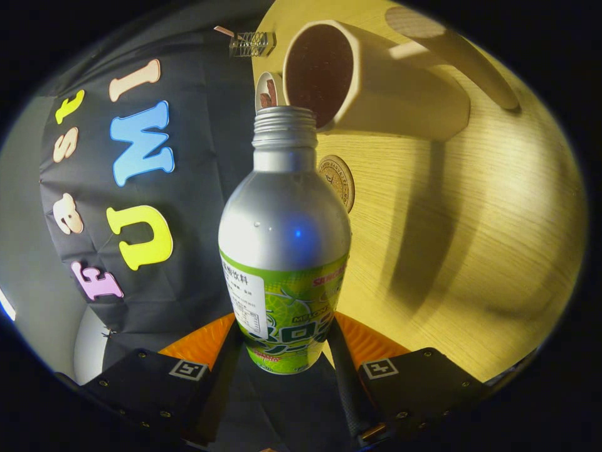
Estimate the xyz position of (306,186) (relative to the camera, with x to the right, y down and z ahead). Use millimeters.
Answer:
(2, -18, 80)

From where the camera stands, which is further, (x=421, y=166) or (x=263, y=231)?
(x=421, y=166)

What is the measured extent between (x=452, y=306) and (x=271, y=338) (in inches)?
6.62

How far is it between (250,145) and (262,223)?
0.701 metres

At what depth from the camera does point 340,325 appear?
11.7 centimetres

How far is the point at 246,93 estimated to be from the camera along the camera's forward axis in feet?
1.956

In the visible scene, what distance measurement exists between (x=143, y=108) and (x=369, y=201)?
873 mm

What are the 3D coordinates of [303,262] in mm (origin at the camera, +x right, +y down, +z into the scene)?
(1, 16, 76)

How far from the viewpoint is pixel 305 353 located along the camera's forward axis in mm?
110

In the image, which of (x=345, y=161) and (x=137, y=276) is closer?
(x=345, y=161)

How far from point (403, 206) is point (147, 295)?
40.30 inches

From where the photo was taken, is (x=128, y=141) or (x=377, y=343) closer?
(x=377, y=343)

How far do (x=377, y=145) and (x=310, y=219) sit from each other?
16.9 cm

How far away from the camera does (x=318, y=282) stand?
0.083 meters

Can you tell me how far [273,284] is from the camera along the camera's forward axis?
0.079m

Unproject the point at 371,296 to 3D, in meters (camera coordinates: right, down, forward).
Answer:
(0.104, 0.115, 0.269)

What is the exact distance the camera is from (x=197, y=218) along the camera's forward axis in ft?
2.266

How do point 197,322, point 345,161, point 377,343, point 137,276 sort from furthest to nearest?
point 197,322
point 137,276
point 345,161
point 377,343

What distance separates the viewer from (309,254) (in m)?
0.076

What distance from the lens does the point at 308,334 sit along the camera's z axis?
0.326 feet

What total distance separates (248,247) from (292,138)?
0.052m

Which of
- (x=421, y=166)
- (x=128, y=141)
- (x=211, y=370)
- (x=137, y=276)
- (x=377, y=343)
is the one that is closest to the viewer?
(x=211, y=370)

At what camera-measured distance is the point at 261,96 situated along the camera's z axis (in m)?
0.394
